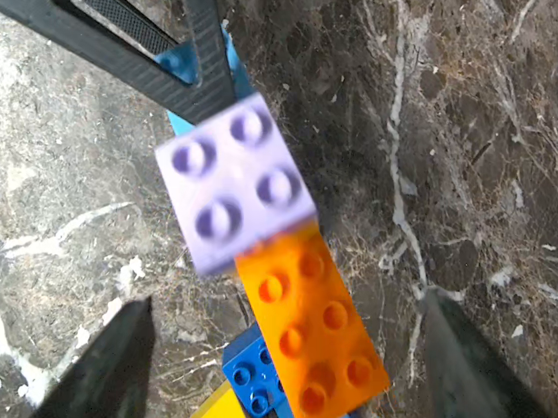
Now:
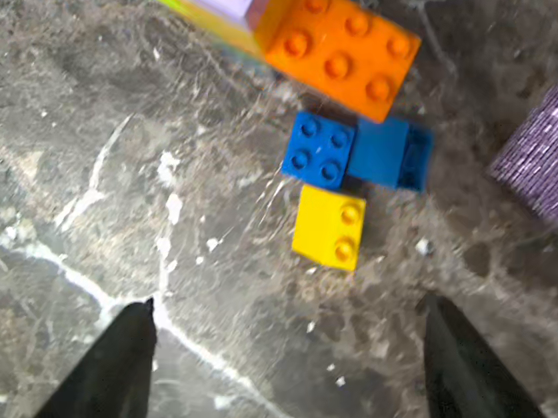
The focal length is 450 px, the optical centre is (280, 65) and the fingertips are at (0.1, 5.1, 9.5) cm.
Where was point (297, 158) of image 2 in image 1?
[241, 372]
